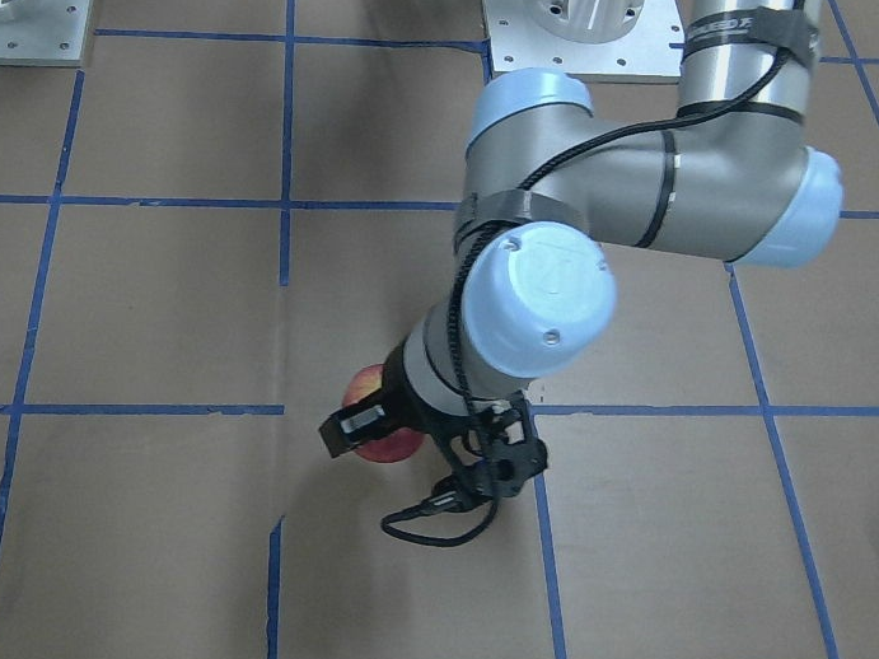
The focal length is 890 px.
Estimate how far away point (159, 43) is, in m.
1.082
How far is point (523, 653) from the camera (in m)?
0.753
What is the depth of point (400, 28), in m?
1.106
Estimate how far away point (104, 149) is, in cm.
99.7
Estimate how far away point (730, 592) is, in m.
0.790
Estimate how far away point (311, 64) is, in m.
1.080
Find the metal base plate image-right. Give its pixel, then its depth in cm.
(653, 47), 109.4 cm
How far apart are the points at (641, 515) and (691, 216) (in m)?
0.400
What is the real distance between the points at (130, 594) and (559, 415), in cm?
43.0
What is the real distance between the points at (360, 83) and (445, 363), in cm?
60.0
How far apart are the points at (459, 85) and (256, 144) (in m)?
0.260
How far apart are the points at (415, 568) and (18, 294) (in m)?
0.478
